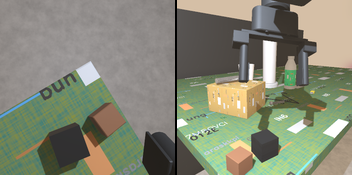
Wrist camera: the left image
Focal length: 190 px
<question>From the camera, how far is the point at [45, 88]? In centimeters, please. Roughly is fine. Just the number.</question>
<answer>24</answer>
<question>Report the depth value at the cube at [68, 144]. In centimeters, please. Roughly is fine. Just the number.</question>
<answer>20</answer>
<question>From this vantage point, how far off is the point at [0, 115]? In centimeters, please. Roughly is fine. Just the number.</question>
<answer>22</answer>
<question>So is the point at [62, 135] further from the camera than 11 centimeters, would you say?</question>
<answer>Yes.</answer>
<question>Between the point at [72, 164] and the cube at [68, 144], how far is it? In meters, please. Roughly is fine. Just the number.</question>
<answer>0.05</answer>
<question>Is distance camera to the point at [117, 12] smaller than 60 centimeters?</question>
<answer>No.</answer>
